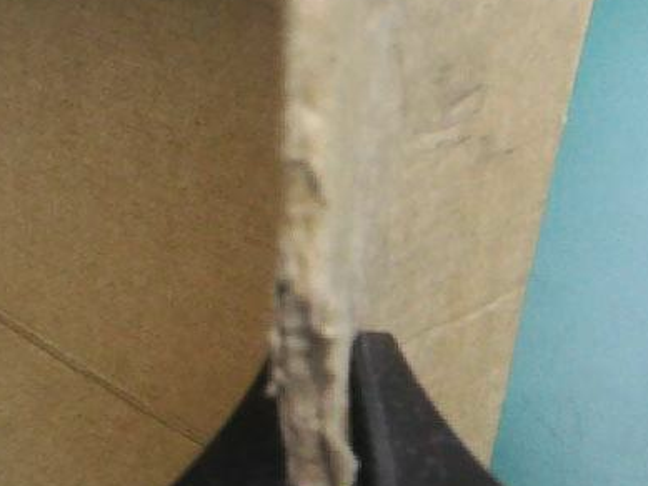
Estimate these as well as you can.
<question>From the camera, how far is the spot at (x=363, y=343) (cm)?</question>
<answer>11.4 cm</answer>
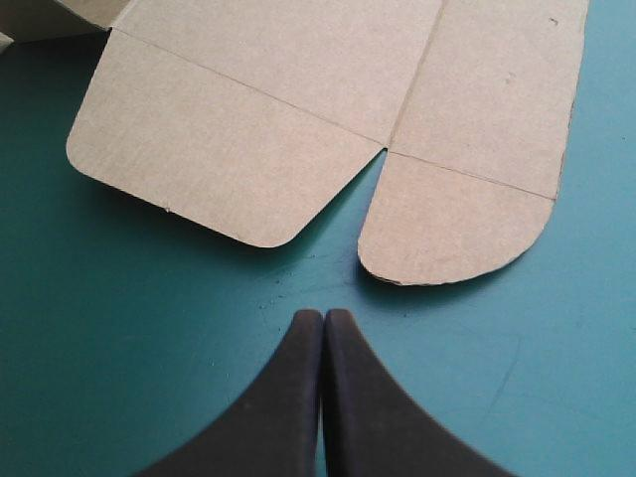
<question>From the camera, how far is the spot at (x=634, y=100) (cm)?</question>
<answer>31.9 cm</answer>
